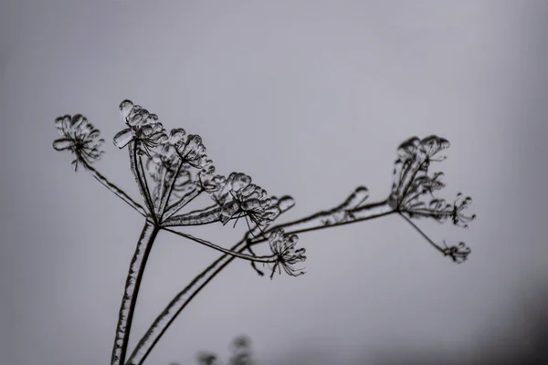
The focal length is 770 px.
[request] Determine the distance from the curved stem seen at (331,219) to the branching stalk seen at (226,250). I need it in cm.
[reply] 3.1
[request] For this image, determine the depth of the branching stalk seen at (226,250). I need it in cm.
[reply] 20.1
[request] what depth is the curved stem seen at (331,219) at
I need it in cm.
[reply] 21.1
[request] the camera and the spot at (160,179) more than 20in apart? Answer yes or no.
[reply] no
